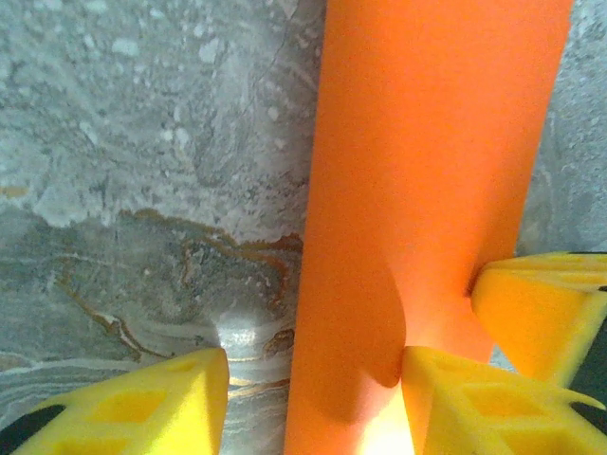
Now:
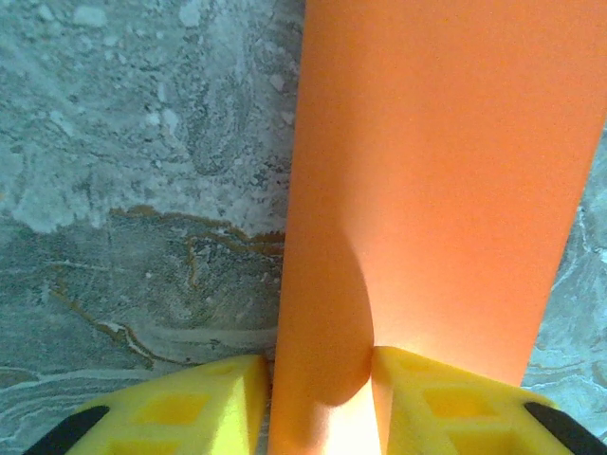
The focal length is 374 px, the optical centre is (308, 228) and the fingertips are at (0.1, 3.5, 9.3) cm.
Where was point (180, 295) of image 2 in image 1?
[173, 292]
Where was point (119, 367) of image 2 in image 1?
[109, 358]
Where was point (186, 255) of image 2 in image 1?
[182, 256]
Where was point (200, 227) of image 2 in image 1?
[197, 231]
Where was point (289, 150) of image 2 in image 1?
[278, 170]
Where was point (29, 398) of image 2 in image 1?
[19, 384]
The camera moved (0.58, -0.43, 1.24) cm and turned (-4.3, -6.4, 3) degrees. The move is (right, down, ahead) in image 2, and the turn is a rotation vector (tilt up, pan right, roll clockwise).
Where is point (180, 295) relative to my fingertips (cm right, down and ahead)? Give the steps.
Same point in image 1: (173, 292)
Lens distortion: small
Without the rotation = (173, 292) rotated by (4.3, 6.4, -3) degrees = (222, 267)
Shift in x = 222 - 180 = 42 px
Pixels from centre = 222 - 308 = -86 px
Depth = (focal length * move right - pixels from centre * move ahead) / shift = (374 * 0.58 - (-86) * 1.24) / 42 = (216.92 - (-106.64)) / 42 = 323.56 / 42 = 7.7 cm
Right of the camera = (x - centre x) * depth / focal length = (180 - 308) * 7.7 / 374 = -2.6 cm
Down from the camera = (y - centre y) * depth / focal length = (295 - 228) * 7.7 / 374 = 1.4 cm
From the fingertips = (right, down, depth) - fingertips = (-2.6, 1.4, 7.7) - (0.1, 3.5, 9.3) = (-2.7, -2.1, -1.6) cm
Between the fingers? no
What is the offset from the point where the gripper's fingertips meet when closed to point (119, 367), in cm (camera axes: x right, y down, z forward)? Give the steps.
Same point in image 1: (109, 358)
Lens distortion: small
Without the rotation = (109, 358) rotated by (4.3, 6.4, -3) degrees = (169, 330)
Shift in x = 169 - 119 = 50 px
Pixels from centre = 169 - 308 = -139 px
Depth = (focal length * move right - pixels from centre * move ahead) / shift = (374 * 0.58 - (-139) * 1.24) / 50 = (216.92 - (-172.36)) / 50 = 389.28 / 50 = 7.8 cm
Right of the camera = (x - centre x) * depth / focal length = (119 - 308) * 7.8 / 374 = -3.9 cm
Down from the camera = (y - centre y) * depth / focal length = (367 - 228) * 7.8 / 374 = 2.9 cm
From the fingertips = (right, down, depth) - fingertips = (-3.9, 2.9, 7.8) - (0.1, 3.5, 9.3) = (-4.0, -0.6, -1.5) cm
Between the fingers? maybe
